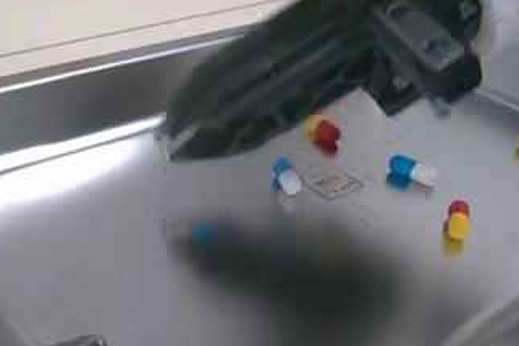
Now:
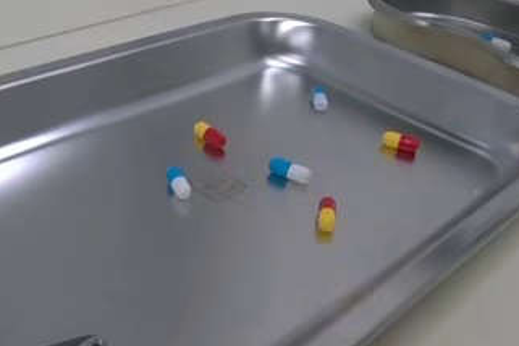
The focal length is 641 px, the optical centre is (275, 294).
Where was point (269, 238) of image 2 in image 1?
[389, 244]
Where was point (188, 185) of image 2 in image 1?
[297, 179]
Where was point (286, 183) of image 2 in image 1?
[409, 184]
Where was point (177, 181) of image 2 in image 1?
[285, 175]
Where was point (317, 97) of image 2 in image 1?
hidden
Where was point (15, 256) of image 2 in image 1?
[103, 247]
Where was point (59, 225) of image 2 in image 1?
[153, 216]
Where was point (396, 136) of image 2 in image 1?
out of view
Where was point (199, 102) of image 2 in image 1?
hidden
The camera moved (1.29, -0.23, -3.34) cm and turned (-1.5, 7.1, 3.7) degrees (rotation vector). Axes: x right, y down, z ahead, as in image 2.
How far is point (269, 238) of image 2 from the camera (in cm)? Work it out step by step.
Same point in image 1: (389, 244)
Lens distortion: small
With the camera's turn undone = (389, 244) rotated by (1.5, -7.1, -3.7) degrees = (305, 223)
Shift in x = 305 - 269 = 36 px
Pixels from centre = 305 - 275 = 30 px
Depth = (focal length * move right - pixels from centre * move ahead) / shift = (641 * 1.29 - 30 * (-3.34)) / 36 = (826.89 - (-100.2)) / 36 = 927.09 / 36 = 25.8 cm
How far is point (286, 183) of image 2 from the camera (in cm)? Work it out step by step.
Same point in image 1: (409, 184)
Lens distortion: small
With the camera's turn undone = (409, 184) rotated by (1.5, -7.1, -3.7) degrees = (321, 163)
Shift in x = 321 - 286 = 35 px
Pixels from centre = 321 - 275 = 46 px
Depth = (focal length * move right - pixels from centre * move ahead) / shift = (641 * 1.29 - 46 * (-3.34)) / 35 = (826.89 - (-153.64)) / 35 = 980.53 / 35 = 28.0 cm
